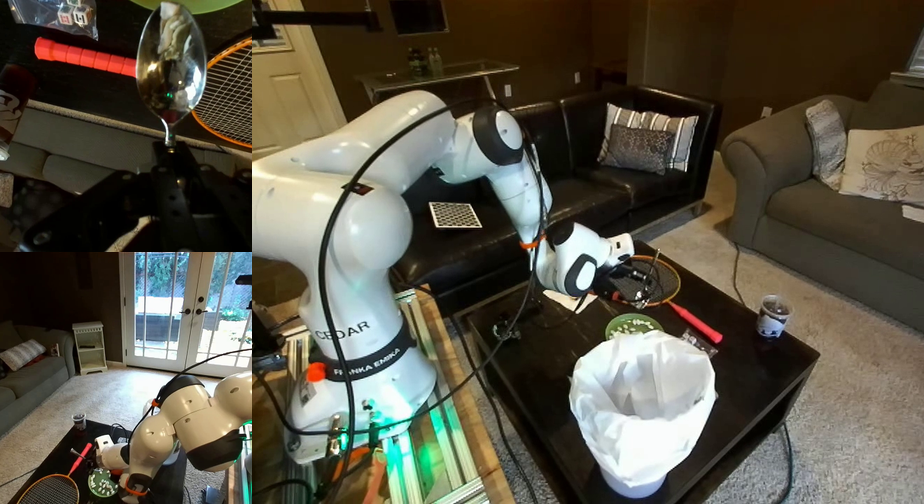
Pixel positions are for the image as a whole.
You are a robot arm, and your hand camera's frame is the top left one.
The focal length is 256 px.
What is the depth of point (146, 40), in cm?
16.0
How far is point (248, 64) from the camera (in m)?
0.296
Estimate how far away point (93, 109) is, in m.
0.523
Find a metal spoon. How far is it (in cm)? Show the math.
Pixel: (171, 75)
Edges: (136, 74), (205, 79)
Apparent size = sqrt((205 - 136)^2 + (79 - 74)^2) = 69 px
Actual size ≈ 4.4 cm
Distance from the camera = focal length * actual size / apparent size = 256 * 4.4 / 69 = 16.3 cm
